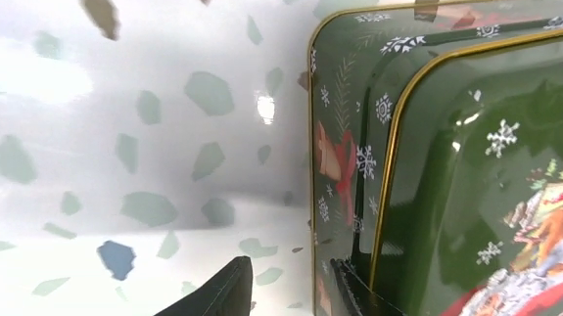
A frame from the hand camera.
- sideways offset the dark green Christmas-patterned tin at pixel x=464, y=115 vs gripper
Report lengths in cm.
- Should be 4.0cm right.
